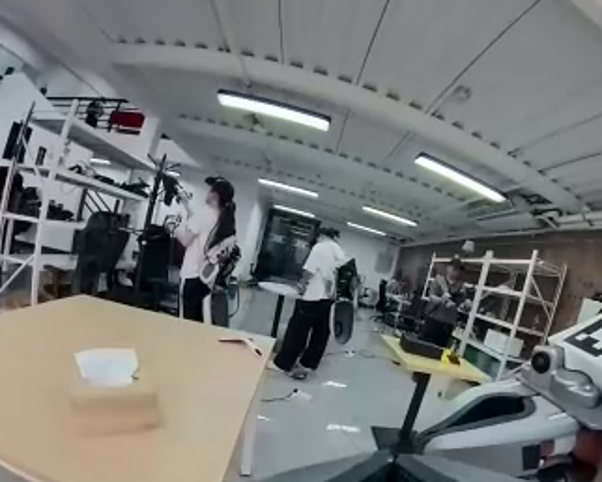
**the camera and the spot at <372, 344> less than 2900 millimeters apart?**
nope

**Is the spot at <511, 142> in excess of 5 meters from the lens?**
nope

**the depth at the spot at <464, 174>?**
It's 282.1 centimeters away.

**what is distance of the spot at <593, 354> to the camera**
I'd say 10.8 centimeters.

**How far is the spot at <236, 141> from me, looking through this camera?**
The spot at <236, 141> sits about 481.0 centimeters away.

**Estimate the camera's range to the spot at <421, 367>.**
Approximately 132.4 centimeters.

